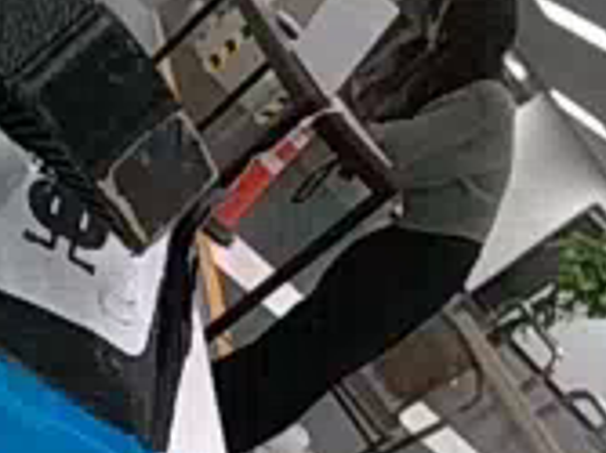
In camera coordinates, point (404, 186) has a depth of six feet.
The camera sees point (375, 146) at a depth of six feet.
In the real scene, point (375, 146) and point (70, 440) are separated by five feet, point to point.
